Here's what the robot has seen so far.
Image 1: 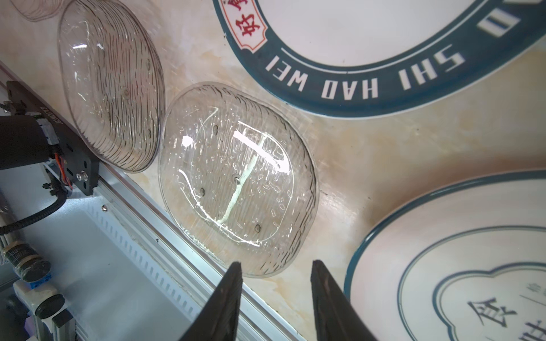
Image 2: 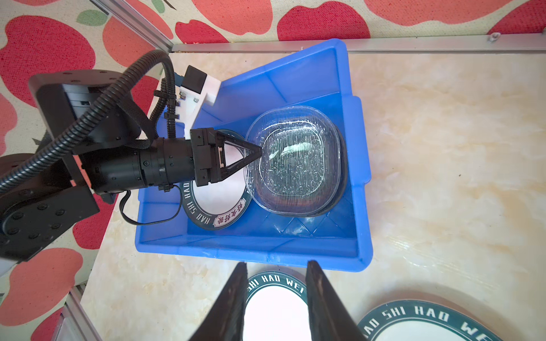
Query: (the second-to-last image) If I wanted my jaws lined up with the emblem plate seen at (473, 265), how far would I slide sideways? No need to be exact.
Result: Seen from the wrist camera, the emblem plate seen at (473, 265) is offset from the fingertips by 12 centimeters right.
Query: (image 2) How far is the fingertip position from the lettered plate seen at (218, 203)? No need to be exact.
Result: Straight-line range from the fingertips to the lettered plate seen at (218, 203): 29 centimeters.
